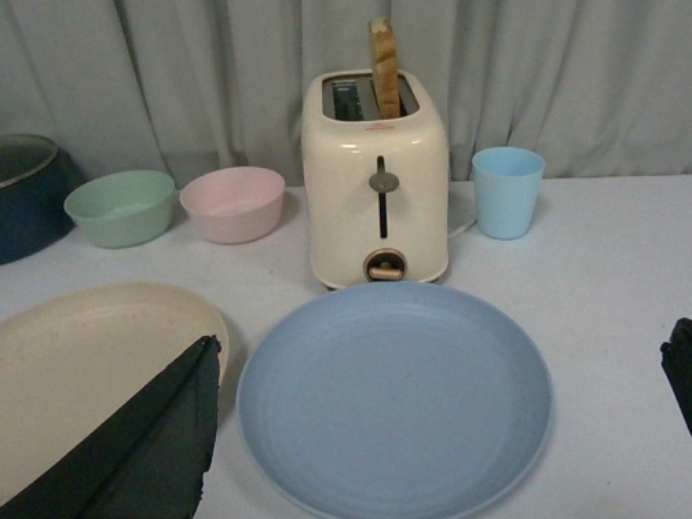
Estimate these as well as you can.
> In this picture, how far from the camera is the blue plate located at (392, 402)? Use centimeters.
40.7 cm
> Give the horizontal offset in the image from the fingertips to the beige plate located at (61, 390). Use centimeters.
left by 25.6 cm
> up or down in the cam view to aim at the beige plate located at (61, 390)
down
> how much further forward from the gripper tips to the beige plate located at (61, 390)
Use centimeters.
22.4 cm
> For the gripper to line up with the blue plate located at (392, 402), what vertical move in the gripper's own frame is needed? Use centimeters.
down by 25.5 cm
